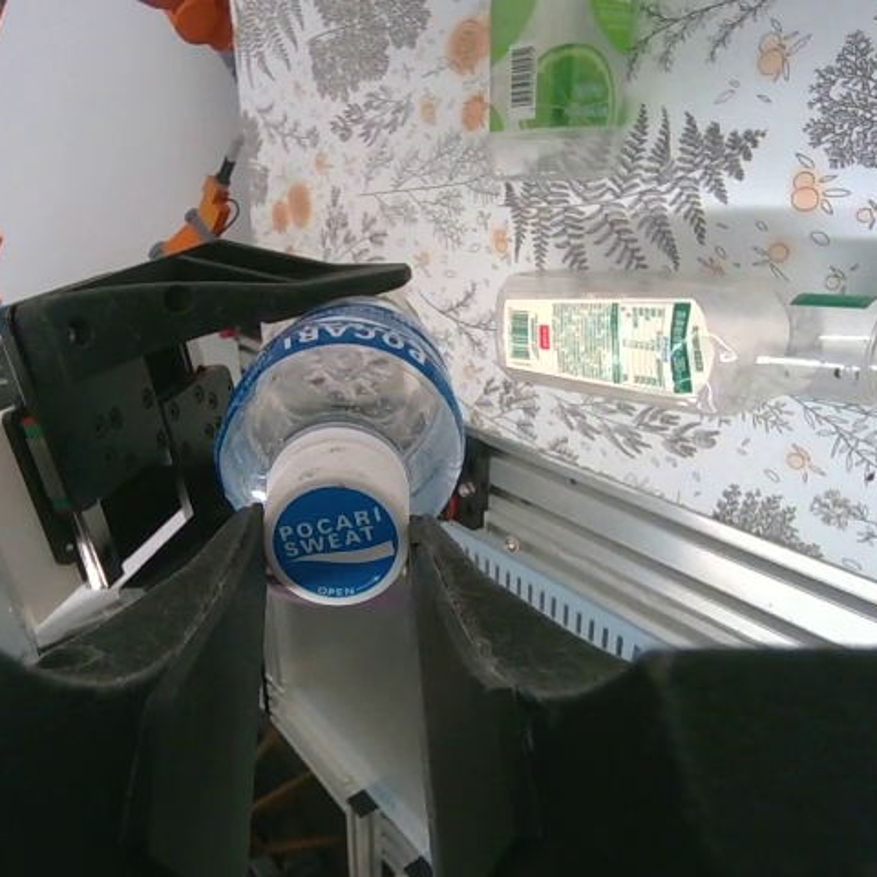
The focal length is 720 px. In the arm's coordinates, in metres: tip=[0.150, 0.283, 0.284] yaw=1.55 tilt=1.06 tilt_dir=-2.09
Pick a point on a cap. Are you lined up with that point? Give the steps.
Cap: pixel (335, 530)
Where the gripper would land if it went straight down: (866, 352)
Offset right in the picture ≈ 0.007 m (as if seen from straight overhead; perspective puts the point's pixel left of the landing spot)
Offset up in the picture ≈ 0.005 m (as if seen from straight overhead; perspective puts the point's pixel below the landing spot)
Picture right, in the arm's axes = (cos(yaw), sin(yaw)) = (cos(1.55), sin(1.55)) = (0.021, 1.000)
Picture up, in the arm's axes = (-sin(yaw), cos(yaw)) = (-1.000, 0.021)
Move = offset right × picture right + offset up × picture up = 0.007 × (0.021, 1.000) + 0.005 × (-1.000, 0.021) = (-0.005, 0.007) m
Goal = tip + move = (0.150, 0.283) + (-0.005, 0.007) = (0.145, 0.290) m
Distance to move = √((-0.005)² + 0.007²) = 0.009 m
Lined up (within 0.02 m)? 0.009 < 0.02, so yes
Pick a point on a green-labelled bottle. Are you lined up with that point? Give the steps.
Green-labelled bottle: pixel (561, 64)
Where the gripper would land if it went straight down: (866, 352)
Offset right in the picture ≈ -0.153 m
Offset up in the picture ≈ 0.097 m
Picture right, in the arm's axes = (cos(yaw), sin(yaw)) = (cos(1.55), sin(1.55)) = (0.021, 1.000)
Picture up, in the arm's axes = (-sin(yaw), cos(yaw)) = (-1.000, 0.021)
Move = offset right × picture right + offset up × picture up = -0.153 × (0.021, 1.000) + 0.097 × (-1.000, 0.021) = (-0.100, -0.151) m
Goal = tip + move = (0.150, 0.283) + (-0.100, -0.151) = (0.050, 0.132) m
Distance to move = √((-0.100)² + (-0.151)²) = 0.181 m
Lined up (within 0.02 m)? 0.181 ≥ 0.02, so no
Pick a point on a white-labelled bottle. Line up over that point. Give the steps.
White-labelled bottle: pixel (620, 344)
Where the gripper would land if it went straight down: (866, 352)
Offset right in the picture ≈ -0.092 m
Offset up in the picture ≈ -0.019 m
Picture right, in the arm's axes = (cos(yaw), sin(yaw)) = (cos(1.55), sin(1.55)) = (0.021, 1.000)
Picture up, in the arm's axes = (-sin(yaw), cos(yaw)) = (-1.000, 0.021)
Move = offset right × picture right + offset up × picture up = -0.092 × (0.021, 1.000) + (-0.019) × (-1.000, 0.021) = (0.017, -0.092) m
Goal = tip + move = (0.150, 0.283) + (0.017, -0.092) = (0.167, 0.191) m
Distance to move = √(0.017² + (-0.092)²) = 0.094 m
Lined up before the move (within 0.02 m)? 0.094 ≥ 0.02, so no
